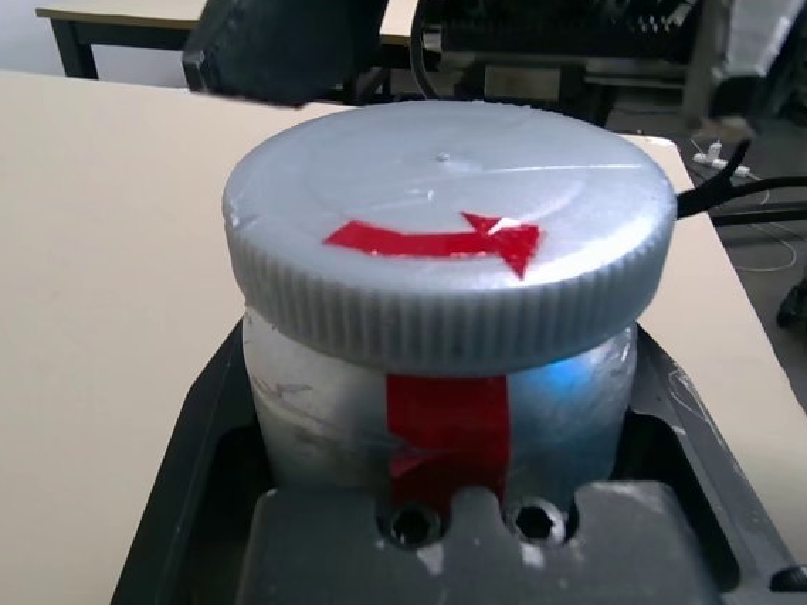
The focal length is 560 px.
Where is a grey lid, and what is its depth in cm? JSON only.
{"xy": [379, 180], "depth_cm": 7.8}
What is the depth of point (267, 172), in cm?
8.2
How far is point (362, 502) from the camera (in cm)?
6.3
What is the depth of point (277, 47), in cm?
13.9
